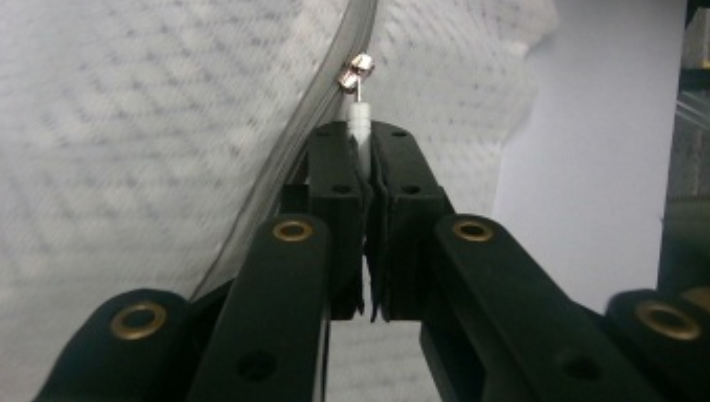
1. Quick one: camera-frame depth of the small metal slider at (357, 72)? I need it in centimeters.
12 centimeters
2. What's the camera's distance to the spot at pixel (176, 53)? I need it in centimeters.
14 centimeters
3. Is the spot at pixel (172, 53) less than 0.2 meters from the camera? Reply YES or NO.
YES
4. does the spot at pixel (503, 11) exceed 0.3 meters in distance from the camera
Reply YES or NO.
NO
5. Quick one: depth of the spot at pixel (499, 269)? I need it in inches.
3 inches
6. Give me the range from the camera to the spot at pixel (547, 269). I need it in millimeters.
159 millimeters
